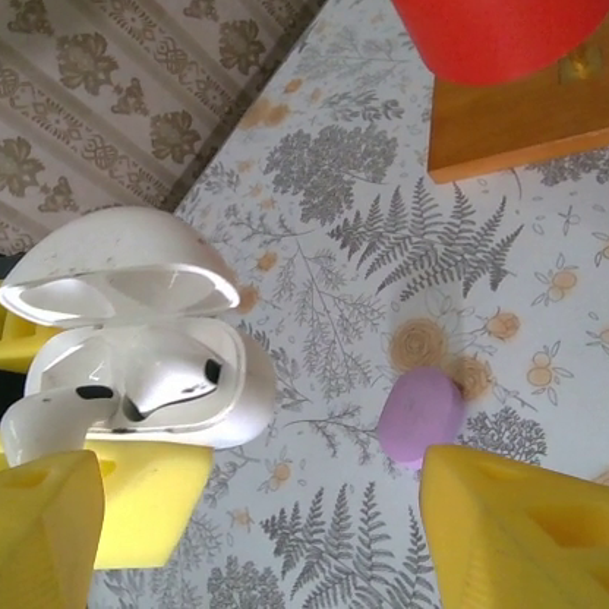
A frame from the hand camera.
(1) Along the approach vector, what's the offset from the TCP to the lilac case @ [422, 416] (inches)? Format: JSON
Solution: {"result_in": 7.5}
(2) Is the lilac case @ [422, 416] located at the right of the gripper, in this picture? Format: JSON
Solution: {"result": true}
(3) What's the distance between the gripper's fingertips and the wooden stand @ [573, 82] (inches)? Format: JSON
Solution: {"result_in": 15.4}
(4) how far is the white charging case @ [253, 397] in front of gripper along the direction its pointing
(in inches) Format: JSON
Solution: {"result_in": 0.4}
